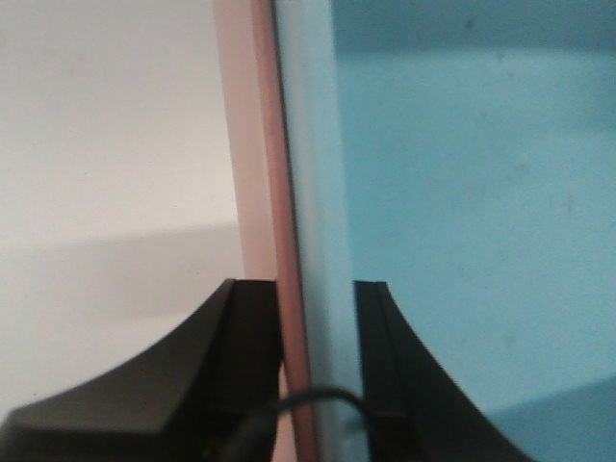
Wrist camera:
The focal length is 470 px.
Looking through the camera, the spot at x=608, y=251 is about 19.5 centimetres away.
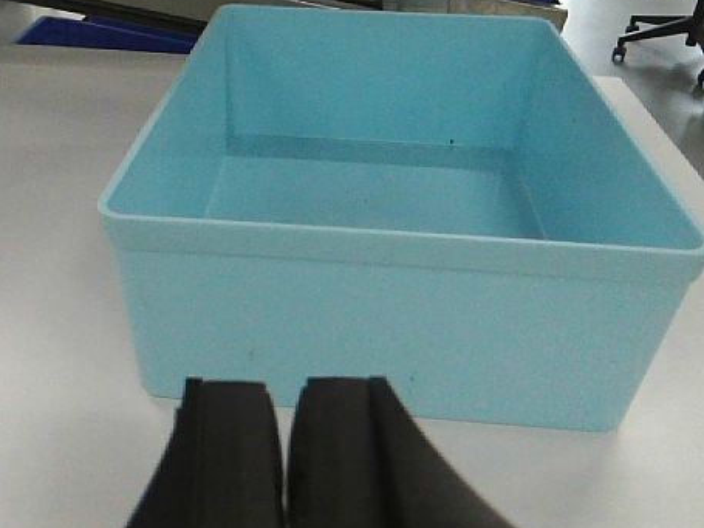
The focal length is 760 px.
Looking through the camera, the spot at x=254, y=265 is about 31.4 centimetres away.
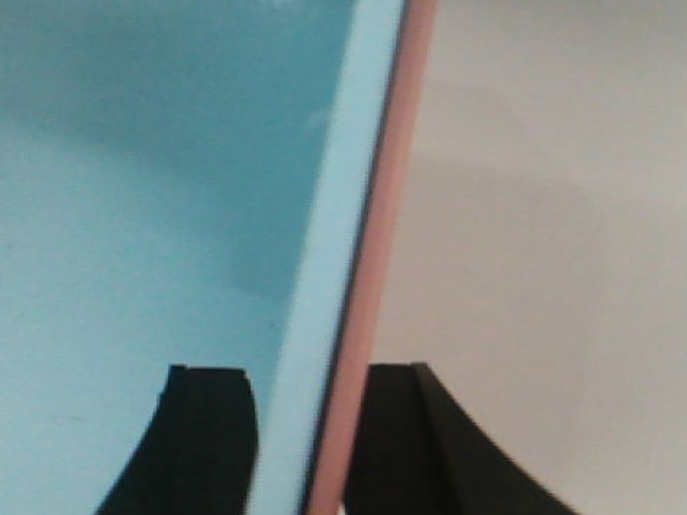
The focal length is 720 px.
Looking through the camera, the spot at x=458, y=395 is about 29.0 centimetres away.
